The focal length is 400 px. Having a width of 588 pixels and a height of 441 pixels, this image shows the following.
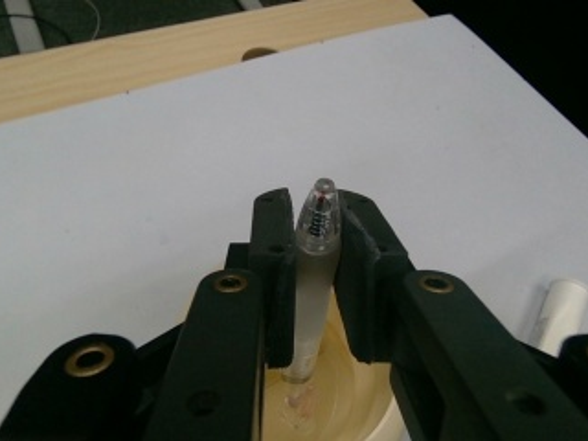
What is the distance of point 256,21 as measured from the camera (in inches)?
17.20

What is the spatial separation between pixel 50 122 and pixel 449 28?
428 mm

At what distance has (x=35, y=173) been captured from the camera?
10.94 inches

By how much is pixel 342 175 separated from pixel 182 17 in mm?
1255

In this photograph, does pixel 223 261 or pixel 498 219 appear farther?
pixel 498 219

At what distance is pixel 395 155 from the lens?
351mm

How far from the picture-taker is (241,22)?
0.430 meters

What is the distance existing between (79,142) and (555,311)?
366mm

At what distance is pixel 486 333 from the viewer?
63 millimetres

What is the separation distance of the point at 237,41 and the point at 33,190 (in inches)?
9.91

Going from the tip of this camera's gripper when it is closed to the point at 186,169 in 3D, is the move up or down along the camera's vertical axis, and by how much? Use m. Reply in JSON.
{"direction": "up", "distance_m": 0.045}

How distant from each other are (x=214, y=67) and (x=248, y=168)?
140mm

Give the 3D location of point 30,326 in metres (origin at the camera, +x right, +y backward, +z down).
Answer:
(-0.156, -0.229, 0.062)

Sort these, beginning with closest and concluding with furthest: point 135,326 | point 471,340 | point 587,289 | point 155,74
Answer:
point 471,340, point 135,326, point 587,289, point 155,74

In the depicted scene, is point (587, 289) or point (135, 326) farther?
point (587, 289)

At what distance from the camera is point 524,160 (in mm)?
377

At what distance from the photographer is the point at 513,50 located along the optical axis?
621 millimetres

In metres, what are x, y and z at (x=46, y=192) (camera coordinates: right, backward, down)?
(-0.174, -0.273, -0.020)

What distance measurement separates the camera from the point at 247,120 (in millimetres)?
340

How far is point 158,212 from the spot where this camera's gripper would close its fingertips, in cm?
19.9

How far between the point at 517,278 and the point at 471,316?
0.284m

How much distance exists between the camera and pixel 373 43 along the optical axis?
423mm

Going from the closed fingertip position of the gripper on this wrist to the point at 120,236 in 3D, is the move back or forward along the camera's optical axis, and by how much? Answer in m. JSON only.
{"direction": "forward", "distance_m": 0.155}

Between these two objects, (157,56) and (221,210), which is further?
(157,56)

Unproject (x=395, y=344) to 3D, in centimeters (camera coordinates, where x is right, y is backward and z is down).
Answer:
(2.1, -8.1, 2.5)

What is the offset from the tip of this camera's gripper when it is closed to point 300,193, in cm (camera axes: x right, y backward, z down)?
(-0.3, -20.0, -2.7)

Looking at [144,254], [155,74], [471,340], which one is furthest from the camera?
[155,74]
